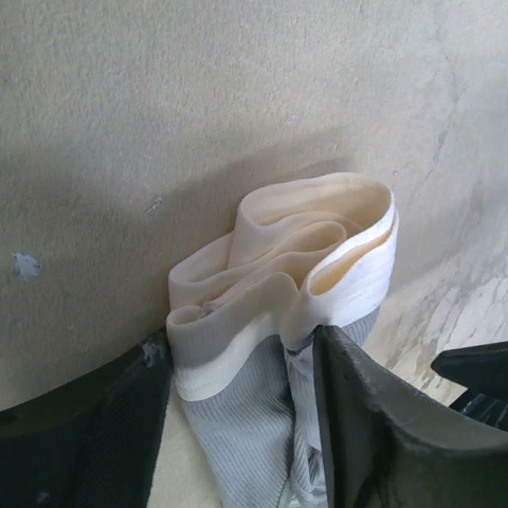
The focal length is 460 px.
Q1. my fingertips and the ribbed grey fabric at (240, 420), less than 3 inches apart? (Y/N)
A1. Y

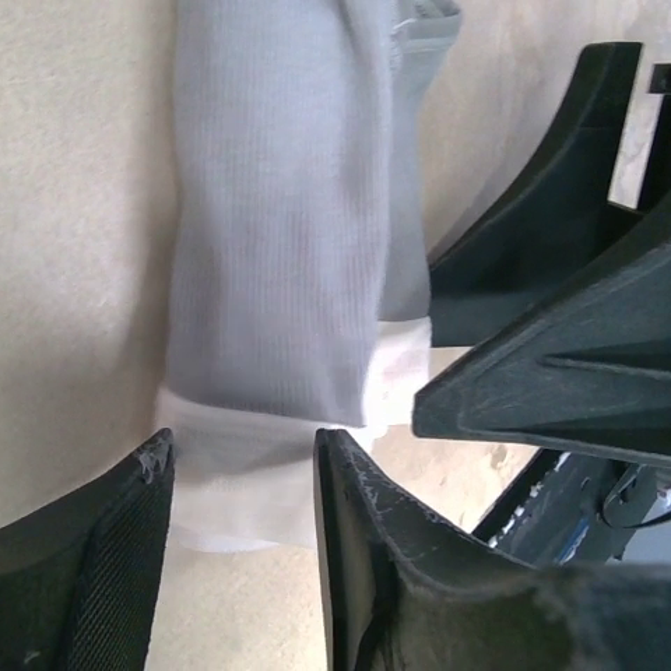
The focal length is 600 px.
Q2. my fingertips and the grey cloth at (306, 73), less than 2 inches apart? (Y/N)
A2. N

